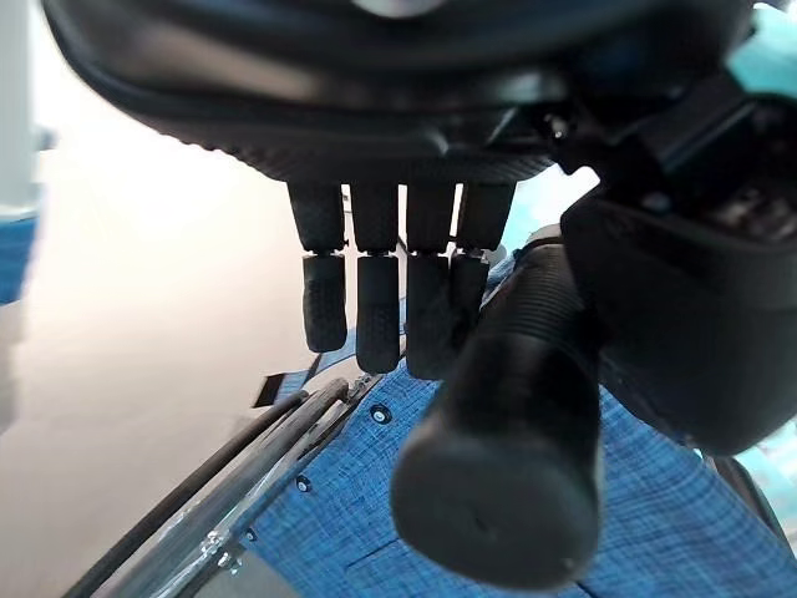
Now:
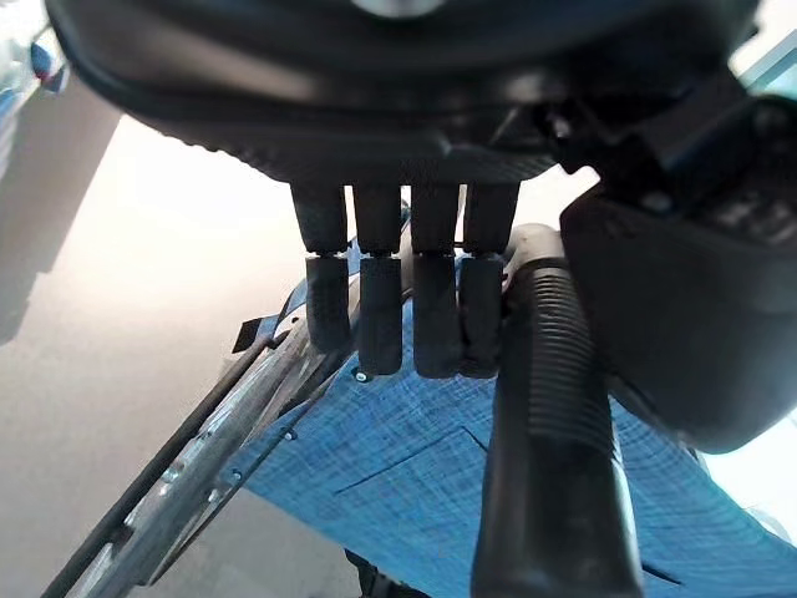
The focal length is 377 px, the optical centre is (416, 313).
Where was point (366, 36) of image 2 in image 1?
on the gripper
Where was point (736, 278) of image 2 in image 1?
on the gripper
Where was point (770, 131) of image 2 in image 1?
on the gripper
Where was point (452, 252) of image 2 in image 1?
moved
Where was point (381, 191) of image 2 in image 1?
on the gripper
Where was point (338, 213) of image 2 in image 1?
on the gripper
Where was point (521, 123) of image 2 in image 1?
on the gripper
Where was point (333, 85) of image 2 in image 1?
on the gripper
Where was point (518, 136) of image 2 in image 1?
on the gripper
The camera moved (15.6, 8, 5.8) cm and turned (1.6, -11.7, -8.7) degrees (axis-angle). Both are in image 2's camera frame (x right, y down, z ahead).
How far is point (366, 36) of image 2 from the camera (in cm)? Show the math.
In image 1: it moves with the camera, so can't triangulate
Depth by eye ≈ 5.0 cm
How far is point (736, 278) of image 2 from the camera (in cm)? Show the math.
In image 1: it moves with the camera, so can't triangulate
Depth by eye ≈ 5.3 cm
